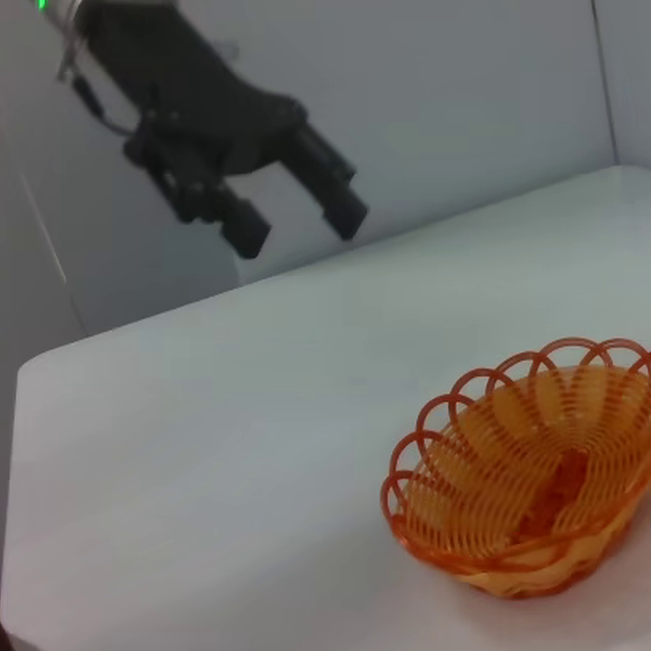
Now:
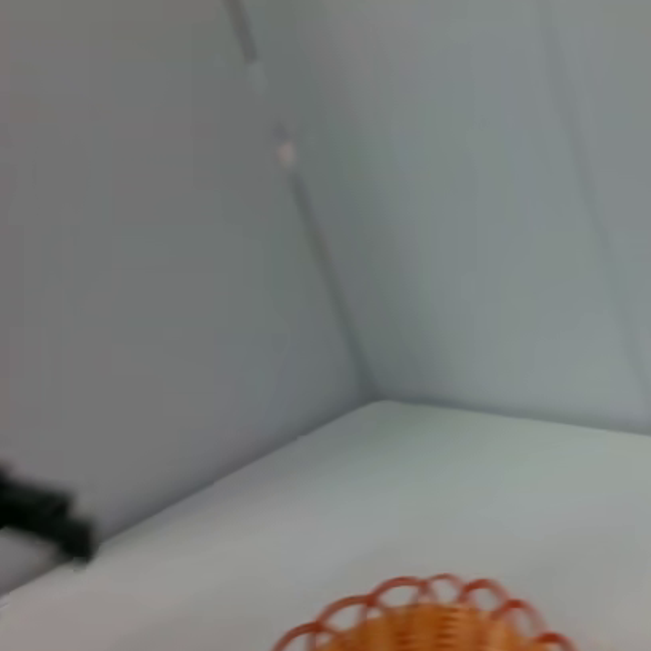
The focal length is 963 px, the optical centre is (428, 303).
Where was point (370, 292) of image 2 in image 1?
[637, 50]
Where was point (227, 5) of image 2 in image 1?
out of view
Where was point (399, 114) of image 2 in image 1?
out of view
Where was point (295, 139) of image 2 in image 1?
out of view
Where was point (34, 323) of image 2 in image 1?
[306, 33]
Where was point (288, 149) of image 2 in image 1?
out of view
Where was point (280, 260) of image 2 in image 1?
[547, 3]
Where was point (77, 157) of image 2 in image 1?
out of view
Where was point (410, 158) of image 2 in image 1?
out of view
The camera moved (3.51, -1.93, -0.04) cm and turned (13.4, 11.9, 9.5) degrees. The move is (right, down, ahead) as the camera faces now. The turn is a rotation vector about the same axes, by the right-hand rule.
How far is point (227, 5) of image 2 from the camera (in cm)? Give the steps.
In image 1: out of view, so can't triangulate
Depth ≈ 96.5 cm
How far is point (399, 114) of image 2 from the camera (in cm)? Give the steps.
In image 1: out of view, so can't triangulate
Depth ≈ 81.2 cm
